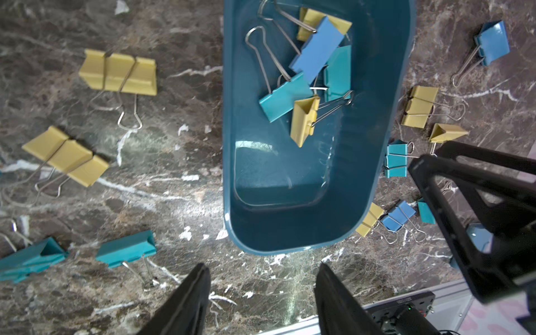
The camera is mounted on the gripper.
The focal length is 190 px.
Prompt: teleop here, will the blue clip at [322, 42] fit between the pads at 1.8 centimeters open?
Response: Nope

